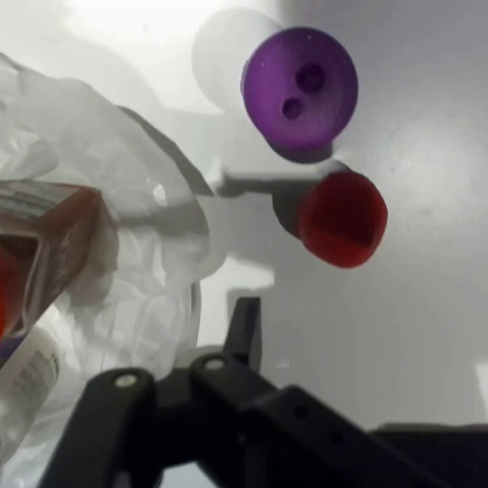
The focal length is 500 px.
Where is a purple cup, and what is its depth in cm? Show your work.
Position in the image: (298, 89)
Endpoints: (258, 47), (341, 130)
Apparent span = sqrt((341 - 258)^2 + (130 - 47)^2) = 117 px
Real span: about 4.4 cm
Distance from the camera = focal length * real span / apparent span = 500 * 4.4 / 117 = 18.8 cm
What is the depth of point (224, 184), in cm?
25.6
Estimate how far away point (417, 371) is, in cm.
30.8
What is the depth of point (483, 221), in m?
0.280
